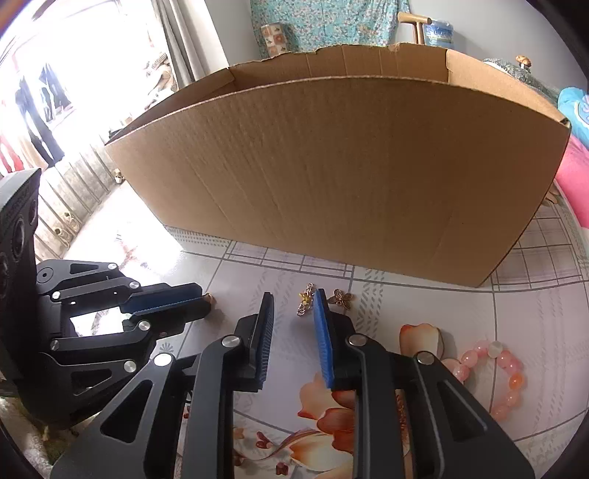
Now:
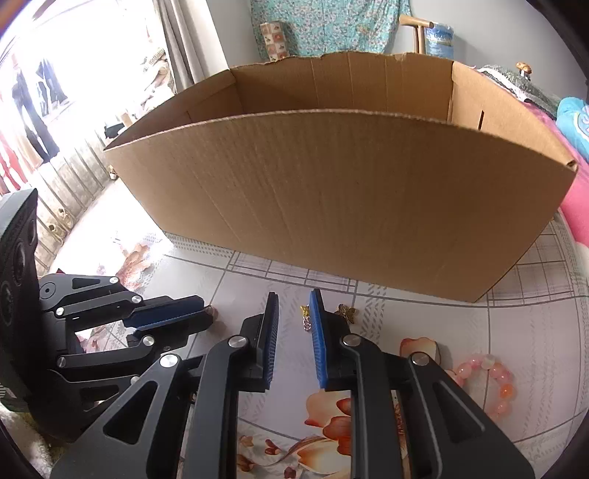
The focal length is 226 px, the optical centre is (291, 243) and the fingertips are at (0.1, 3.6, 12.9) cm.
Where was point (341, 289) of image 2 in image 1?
[337, 274]
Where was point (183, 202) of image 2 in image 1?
[179, 190]
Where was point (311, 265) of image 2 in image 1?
[306, 251]
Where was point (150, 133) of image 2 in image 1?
[146, 123]
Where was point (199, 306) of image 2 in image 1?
[196, 293]
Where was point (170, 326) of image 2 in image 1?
[167, 311]
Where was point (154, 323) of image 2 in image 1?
[150, 309]
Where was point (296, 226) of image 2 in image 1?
[286, 206]
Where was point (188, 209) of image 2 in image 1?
[184, 197]
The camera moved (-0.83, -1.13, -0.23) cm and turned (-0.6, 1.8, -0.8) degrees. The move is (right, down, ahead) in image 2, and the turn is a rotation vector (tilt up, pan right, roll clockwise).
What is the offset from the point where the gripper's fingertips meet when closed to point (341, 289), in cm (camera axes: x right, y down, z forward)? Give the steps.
In image 1: (337, 274)
Lens distortion: too large to triangulate
Depth: about 14.3 cm
Right of the camera = (x - centre x) * depth / focal length = (341 - 291) * 14.3 / 226 = 3.2 cm
Down from the camera = (y - centre y) * depth / focal length = (289 - 243) * 14.3 / 226 = 2.9 cm
From the fingertips = (right, down, depth) - fingertips = (3.2, 2.9, 14.3) - (0.1, 3.6, 12.9) = (3.1, -0.7, 1.4) cm
Would closing now pinch that exact spot? maybe
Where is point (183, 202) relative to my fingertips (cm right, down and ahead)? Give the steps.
In image 1: (179, 190)
Lens distortion: too large to triangulate
Depth: about 14.3 cm
Right of the camera: about -7.6 cm
Down from the camera: about -2.9 cm
From the fingertips = (right, down, depth) - fingertips = (-7.6, -2.9, 14.3) - (0.1, 3.6, 12.9) = (-7.7, -6.5, 1.4) cm
Would closing now pinch that exact spot? no
